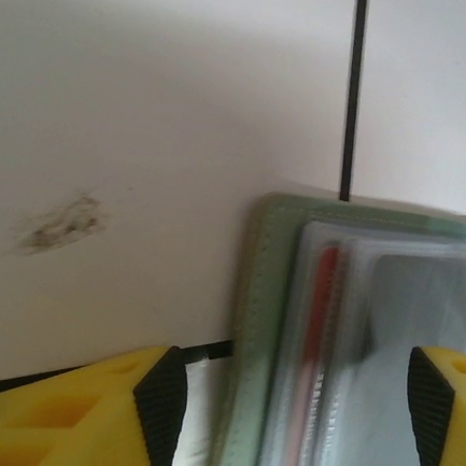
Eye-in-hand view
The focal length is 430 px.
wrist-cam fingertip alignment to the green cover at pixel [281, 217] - 0.3 cm to the left, 2.6 cm up.
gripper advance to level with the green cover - 2.1 cm.
